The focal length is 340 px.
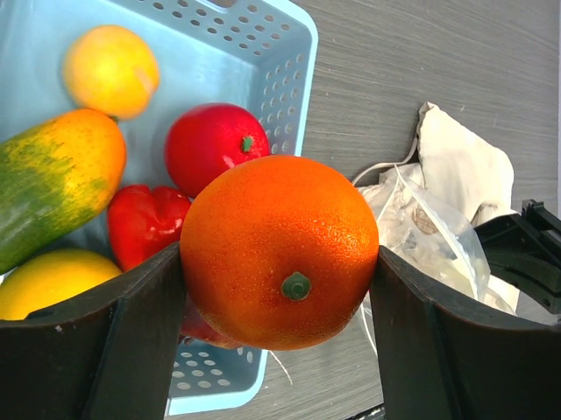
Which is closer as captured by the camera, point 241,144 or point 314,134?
point 241,144

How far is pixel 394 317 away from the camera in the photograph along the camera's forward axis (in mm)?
105

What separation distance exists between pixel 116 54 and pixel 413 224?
12.70 inches

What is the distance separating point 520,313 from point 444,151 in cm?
36.7

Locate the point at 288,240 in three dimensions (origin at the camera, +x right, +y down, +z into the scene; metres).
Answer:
(0.003, 0.009, 0.111)

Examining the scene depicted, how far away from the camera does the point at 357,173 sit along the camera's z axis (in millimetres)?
402

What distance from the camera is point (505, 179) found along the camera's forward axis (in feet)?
1.70

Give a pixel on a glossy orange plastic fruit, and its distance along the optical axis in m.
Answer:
[279,249], 0.111 m

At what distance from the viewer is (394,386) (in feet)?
0.34

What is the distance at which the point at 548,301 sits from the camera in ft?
1.01

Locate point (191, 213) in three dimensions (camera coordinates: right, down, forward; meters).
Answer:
(-0.033, 0.000, 0.125)

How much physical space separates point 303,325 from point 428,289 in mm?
44

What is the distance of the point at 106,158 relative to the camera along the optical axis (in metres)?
0.22

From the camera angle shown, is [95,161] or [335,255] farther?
[95,161]

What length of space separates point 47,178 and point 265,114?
17.5 cm

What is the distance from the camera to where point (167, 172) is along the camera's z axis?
265mm

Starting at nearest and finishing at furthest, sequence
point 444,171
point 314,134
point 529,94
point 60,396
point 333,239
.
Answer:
point 60,396
point 333,239
point 314,134
point 444,171
point 529,94

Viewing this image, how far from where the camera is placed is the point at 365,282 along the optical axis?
0.12 m
